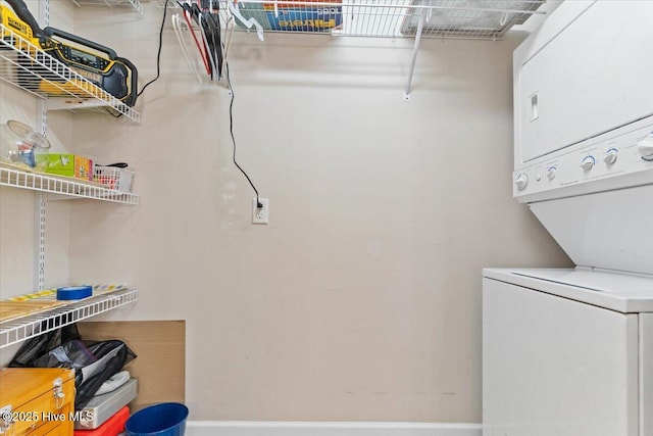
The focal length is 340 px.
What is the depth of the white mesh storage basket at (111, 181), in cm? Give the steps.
Edge pixels: (93, 177), (134, 181)
True span: about 16.3 cm
Span in the image = sqrt((134 - 93)^2 + (181 - 177)^2) = 41 px
Distance from the camera = focal length * true span / span in the image = 340 * 16.3 / 41 = 135.2 cm
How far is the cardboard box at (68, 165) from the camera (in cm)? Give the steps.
Edge pixels: (44, 161), (93, 170)
True span: about 16.6 cm
Span in the image = sqrt((93 - 44)^2 + (170 - 161)^2) = 50 px
Distance from the camera = focal length * true span / span in the image = 340 * 16.6 / 50 = 112.9 cm
